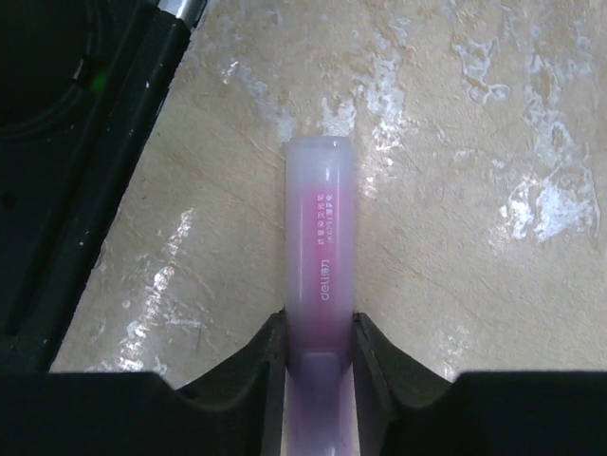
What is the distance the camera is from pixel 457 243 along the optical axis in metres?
0.147

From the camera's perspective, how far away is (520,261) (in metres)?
0.146

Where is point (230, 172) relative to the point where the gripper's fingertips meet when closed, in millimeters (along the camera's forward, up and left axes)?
(2, 48, 32)

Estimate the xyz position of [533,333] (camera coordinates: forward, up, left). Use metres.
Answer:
(0.146, -0.039, -0.085)

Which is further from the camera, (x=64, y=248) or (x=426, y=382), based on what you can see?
(x=64, y=248)

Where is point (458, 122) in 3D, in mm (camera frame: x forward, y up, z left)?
(145, 38, -56)

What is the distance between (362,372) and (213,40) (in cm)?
12.2

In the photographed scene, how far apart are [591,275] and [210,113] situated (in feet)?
0.495

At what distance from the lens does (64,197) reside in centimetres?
14.6

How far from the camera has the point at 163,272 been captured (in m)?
0.153

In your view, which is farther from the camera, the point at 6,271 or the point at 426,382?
the point at 6,271

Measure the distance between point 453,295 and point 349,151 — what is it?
0.065 meters

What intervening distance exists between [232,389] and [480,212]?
11.1 centimetres

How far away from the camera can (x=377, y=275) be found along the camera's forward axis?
0.149 meters

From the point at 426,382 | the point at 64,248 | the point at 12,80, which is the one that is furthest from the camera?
the point at 64,248

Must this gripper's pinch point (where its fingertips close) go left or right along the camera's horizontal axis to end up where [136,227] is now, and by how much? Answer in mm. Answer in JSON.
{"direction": "left", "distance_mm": 67}

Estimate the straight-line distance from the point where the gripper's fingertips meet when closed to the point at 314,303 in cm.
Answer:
1.7

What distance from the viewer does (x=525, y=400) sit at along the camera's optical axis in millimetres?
31

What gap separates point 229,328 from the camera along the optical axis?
15.2 centimetres

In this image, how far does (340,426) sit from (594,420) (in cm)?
11.6

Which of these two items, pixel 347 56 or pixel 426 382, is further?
pixel 347 56

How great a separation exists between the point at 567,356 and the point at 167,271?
0.496 ft

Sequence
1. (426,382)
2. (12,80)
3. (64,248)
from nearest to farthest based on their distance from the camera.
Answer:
1. (426,382)
2. (12,80)
3. (64,248)

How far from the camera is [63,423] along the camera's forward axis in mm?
32

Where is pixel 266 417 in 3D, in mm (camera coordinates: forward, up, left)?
(80, -37, 7)

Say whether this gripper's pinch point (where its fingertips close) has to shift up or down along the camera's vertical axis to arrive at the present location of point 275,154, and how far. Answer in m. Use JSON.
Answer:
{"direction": "up", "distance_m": 0.055}

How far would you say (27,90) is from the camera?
0.134 m
